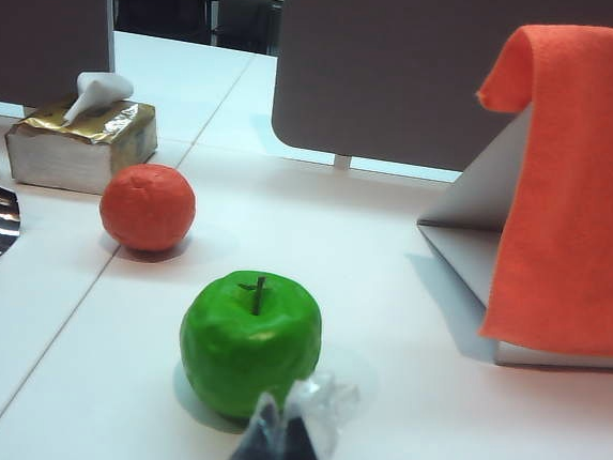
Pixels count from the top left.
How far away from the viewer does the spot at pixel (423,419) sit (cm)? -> Its depth is about 29.8 centimetres.
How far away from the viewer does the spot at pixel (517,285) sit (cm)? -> Its depth is about 32.5 centimetres.
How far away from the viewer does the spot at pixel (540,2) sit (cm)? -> Its depth is about 54.3 centimetres.
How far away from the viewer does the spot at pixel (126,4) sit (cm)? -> Its depth is about 269.1 centimetres.
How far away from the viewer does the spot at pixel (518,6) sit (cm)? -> Its depth is about 54.6 centimetres.
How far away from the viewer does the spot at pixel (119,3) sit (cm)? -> Its depth is about 268.4 centimetres.
